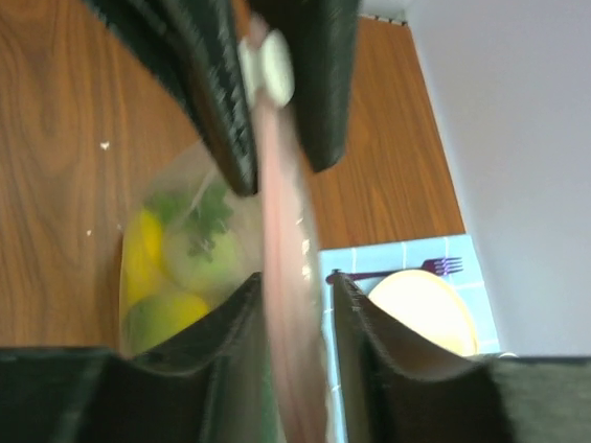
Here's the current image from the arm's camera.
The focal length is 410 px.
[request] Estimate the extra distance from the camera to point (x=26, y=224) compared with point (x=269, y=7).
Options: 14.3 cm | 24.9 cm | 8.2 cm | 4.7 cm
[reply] 24.9 cm
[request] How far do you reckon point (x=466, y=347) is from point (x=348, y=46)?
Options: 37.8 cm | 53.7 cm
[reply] 53.7 cm
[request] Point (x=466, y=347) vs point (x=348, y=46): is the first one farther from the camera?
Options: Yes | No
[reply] Yes
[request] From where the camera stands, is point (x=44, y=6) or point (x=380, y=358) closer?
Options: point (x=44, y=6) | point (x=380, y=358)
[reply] point (x=380, y=358)
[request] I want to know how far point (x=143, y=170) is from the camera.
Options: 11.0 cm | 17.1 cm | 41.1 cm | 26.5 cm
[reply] 41.1 cm
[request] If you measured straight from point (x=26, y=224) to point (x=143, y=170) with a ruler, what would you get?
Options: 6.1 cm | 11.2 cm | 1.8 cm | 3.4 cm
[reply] 11.2 cm
